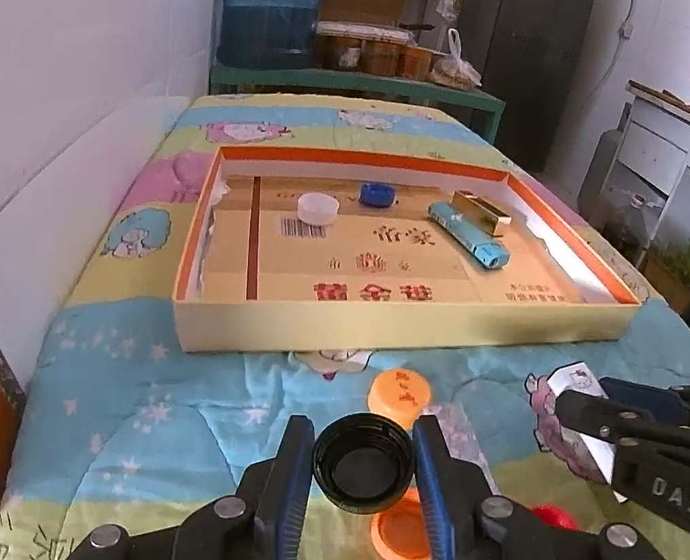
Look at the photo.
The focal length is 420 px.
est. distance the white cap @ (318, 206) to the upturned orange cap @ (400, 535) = 229 mm
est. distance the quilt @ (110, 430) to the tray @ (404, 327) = 153 mm
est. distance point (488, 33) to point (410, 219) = 1945 mm
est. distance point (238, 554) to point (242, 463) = 97 mm
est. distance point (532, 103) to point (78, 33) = 2274 mm
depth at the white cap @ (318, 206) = 305 mm
